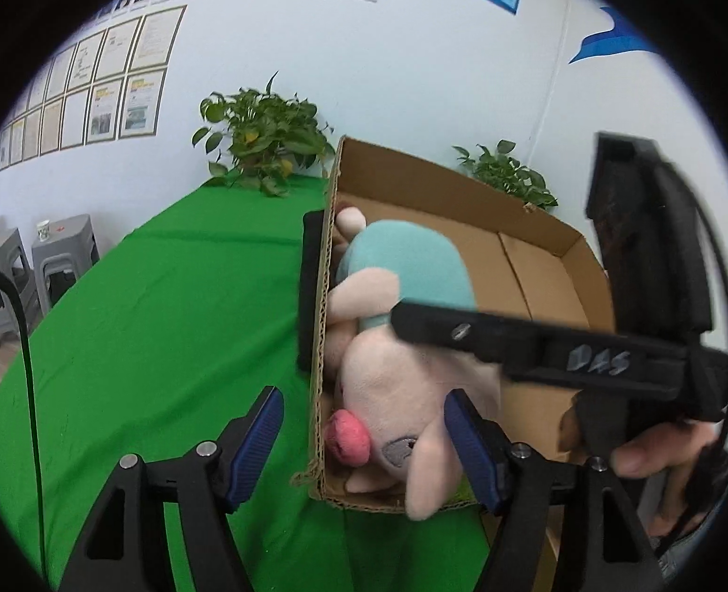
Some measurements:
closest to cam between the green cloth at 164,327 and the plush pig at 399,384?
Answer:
the plush pig
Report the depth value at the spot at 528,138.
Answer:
approx. 45.9 inches
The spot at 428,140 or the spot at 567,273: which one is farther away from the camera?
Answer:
the spot at 428,140
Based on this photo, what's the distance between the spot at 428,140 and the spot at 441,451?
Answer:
approx. 53.7 inches
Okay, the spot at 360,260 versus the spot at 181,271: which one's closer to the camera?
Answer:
the spot at 360,260
